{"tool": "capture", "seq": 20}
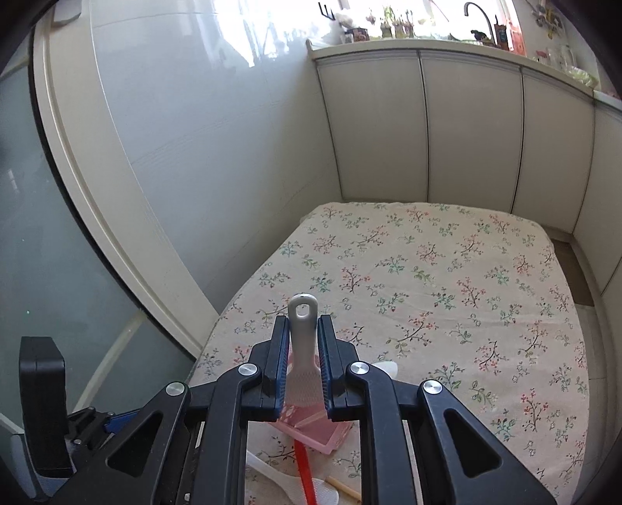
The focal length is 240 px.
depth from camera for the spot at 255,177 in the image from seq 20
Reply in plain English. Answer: The spot at 255,177 in the image from seq 20 is at a depth of 570 millimeters.
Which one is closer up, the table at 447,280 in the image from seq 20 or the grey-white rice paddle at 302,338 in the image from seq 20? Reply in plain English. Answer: Looking at the table at 447,280 in the image from seq 20 and the grey-white rice paddle at 302,338 in the image from seq 20, what sits nearer the lens is the grey-white rice paddle.
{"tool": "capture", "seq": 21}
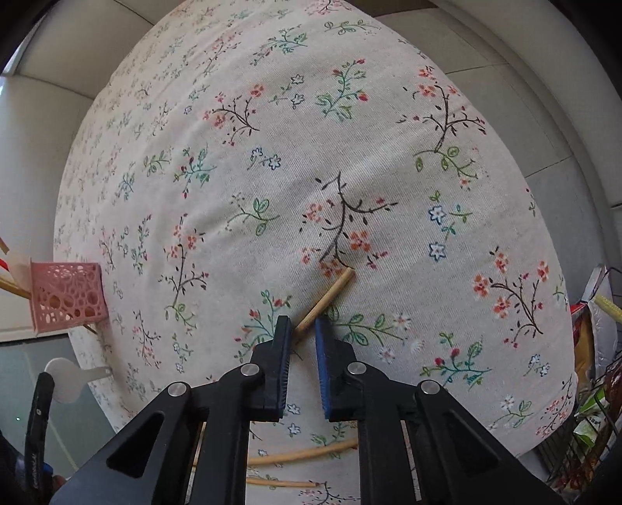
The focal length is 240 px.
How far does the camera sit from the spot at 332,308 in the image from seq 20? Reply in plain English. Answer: The spot at 332,308 in the image from seq 20 lies at roughly 353 millimeters from the camera.
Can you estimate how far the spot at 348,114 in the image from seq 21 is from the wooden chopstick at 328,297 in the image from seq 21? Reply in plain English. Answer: The distance separating the wooden chopstick at 328,297 in the image from seq 21 and the spot at 348,114 in the image from seq 21 is roughly 105 millimeters.
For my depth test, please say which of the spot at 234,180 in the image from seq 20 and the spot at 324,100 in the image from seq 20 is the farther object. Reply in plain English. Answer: Checking the spot at 234,180 in the image from seq 20 against the spot at 324,100 in the image from seq 20, the farther from the camera turns out to be the spot at 324,100 in the image from seq 20.
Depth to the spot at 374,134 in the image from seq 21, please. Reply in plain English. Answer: The spot at 374,134 in the image from seq 21 lies at roughly 113 millimeters from the camera.
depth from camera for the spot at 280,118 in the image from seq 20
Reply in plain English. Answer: The depth of the spot at 280,118 in the image from seq 20 is 605 millimeters.
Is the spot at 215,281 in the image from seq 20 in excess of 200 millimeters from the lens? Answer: Yes.
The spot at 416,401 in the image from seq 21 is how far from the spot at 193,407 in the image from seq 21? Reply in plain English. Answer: Between the spot at 193,407 in the image from seq 21 and the spot at 416,401 in the image from seq 21, the distance is 76 millimeters.
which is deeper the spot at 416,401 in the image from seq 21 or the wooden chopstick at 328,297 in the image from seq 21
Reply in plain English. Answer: For the spot at 416,401 in the image from seq 21 versus the wooden chopstick at 328,297 in the image from seq 21, the deeper object is the wooden chopstick at 328,297 in the image from seq 21.
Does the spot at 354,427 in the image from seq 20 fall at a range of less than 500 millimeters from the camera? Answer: Yes.
